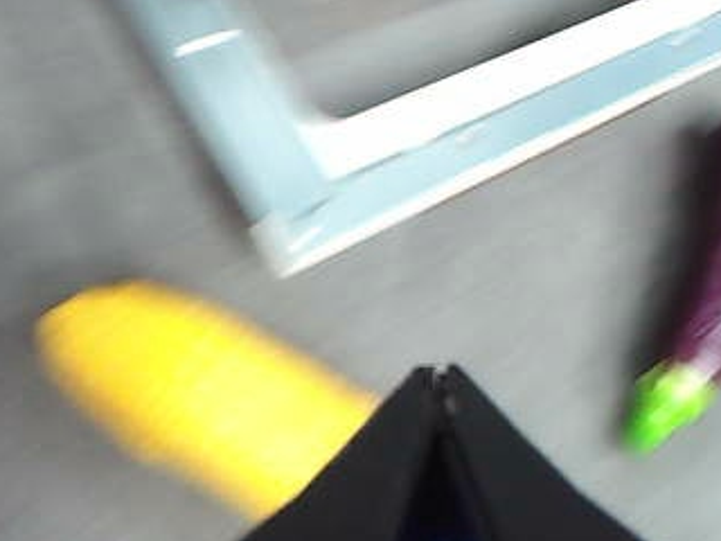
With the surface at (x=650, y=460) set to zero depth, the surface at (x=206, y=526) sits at -61 mm.
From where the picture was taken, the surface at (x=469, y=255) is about 403 mm away.
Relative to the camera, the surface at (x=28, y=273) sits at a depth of 346 mm.
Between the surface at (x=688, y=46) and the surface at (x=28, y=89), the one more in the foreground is the surface at (x=28, y=89).
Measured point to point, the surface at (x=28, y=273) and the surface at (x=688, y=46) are 277 mm apart.
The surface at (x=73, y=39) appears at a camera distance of 381 mm.
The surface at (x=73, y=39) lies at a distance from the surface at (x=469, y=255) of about 170 mm.
